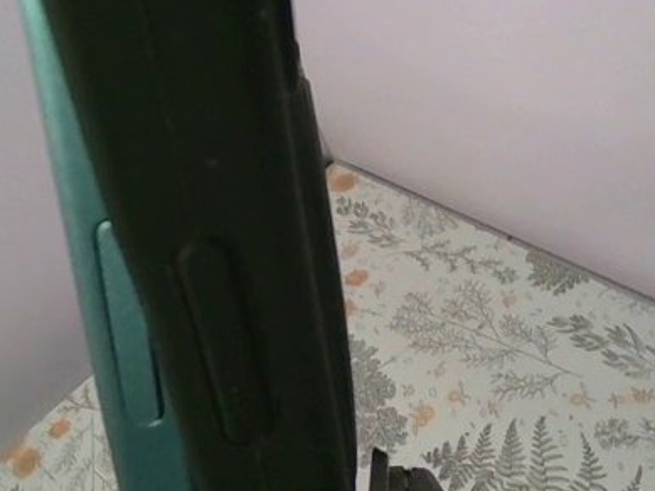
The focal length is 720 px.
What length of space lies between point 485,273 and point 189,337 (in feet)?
1.892

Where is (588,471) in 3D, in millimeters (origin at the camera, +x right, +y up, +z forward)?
(169, -146, 460)

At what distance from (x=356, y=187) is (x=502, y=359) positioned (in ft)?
0.904

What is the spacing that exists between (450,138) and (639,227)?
0.170 metres

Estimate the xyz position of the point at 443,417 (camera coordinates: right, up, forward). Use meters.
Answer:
(0.085, -0.127, 0.526)

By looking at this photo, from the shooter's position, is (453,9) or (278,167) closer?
(278,167)

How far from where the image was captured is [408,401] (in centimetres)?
54.7

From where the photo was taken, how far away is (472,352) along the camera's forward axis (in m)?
0.557

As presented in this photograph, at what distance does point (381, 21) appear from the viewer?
1.806 feet

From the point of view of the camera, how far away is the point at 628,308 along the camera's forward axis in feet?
1.746

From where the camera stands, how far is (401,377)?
566 mm

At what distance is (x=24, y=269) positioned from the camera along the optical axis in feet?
2.225

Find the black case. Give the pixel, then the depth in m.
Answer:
[248, 268], 0.047 m

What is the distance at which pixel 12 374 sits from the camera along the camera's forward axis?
0.710 meters

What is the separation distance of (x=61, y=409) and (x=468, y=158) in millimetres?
439

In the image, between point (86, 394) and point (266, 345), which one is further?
point (86, 394)

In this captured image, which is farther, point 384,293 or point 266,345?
point 384,293

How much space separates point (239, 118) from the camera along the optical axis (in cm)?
4.2
